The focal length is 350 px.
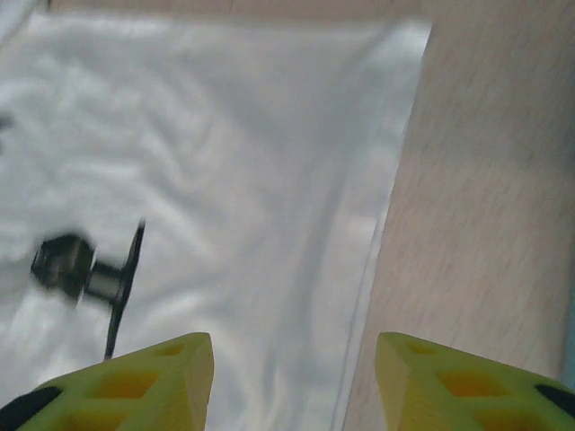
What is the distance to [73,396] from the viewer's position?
61mm

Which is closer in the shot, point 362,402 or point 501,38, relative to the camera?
point 362,402

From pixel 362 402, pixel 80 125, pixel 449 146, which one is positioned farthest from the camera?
pixel 80 125

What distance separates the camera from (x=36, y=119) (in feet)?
1.161

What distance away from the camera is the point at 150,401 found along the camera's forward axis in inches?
2.35

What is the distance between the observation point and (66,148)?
34.0 centimetres

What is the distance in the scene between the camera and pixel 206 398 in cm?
8.9

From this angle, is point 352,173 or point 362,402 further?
point 352,173

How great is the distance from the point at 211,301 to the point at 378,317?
0.132 m

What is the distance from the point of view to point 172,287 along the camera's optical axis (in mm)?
292

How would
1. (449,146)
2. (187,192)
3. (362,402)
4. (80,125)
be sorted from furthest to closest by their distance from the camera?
(80,125)
(187,192)
(449,146)
(362,402)

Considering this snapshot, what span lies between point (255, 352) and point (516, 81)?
30.3cm

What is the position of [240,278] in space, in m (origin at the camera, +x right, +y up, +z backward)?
(-0.039, -0.048, -0.285)

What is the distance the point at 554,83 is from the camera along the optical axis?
0.280 metres

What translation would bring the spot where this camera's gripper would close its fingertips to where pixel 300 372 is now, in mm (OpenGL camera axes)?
(7, -80, -169)

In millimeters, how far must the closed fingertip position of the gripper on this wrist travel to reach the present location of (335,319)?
182

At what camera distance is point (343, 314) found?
0.267 meters

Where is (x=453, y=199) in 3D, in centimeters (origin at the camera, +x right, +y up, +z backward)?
(12.8, 1.5, -27.2)

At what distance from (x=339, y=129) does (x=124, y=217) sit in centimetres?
20.5

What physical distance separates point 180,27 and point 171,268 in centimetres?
24.1

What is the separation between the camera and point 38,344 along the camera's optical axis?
0.300 meters

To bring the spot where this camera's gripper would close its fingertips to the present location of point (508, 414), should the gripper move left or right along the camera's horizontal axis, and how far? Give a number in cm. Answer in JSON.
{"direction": "right", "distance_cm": 3.5}

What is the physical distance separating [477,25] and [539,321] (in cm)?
24.6

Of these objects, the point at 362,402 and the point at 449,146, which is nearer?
the point at 362,402

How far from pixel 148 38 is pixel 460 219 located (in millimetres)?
341

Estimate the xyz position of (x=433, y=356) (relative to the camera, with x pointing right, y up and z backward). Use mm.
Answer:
(31, -29, -74)

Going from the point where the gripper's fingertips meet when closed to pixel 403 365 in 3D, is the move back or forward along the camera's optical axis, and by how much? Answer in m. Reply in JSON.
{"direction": "back", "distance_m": 0.021}
